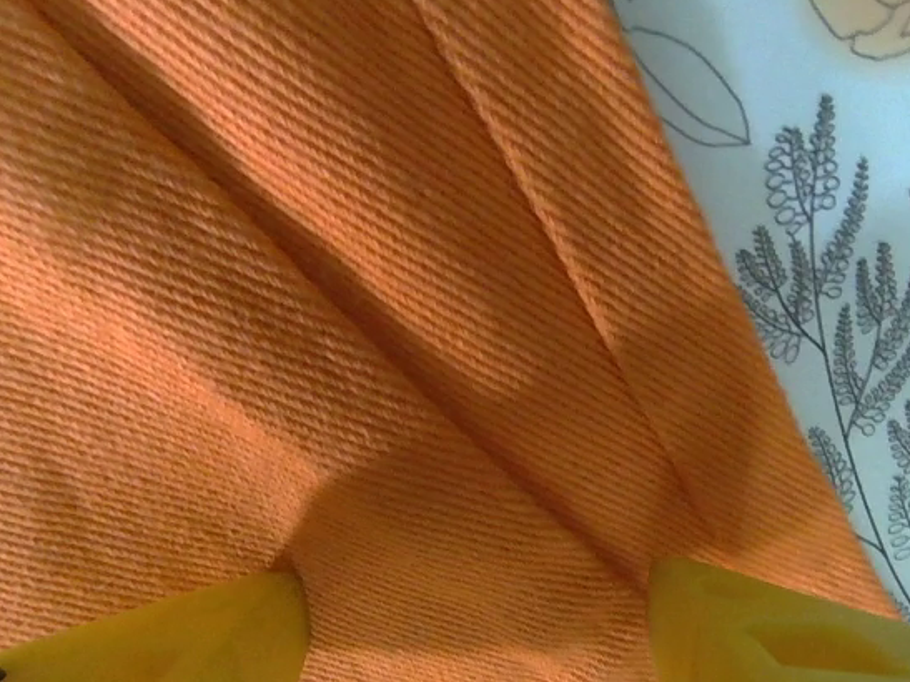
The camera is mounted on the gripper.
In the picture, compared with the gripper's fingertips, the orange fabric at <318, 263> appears higher.
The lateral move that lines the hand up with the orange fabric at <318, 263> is 0.018 metres to the left.
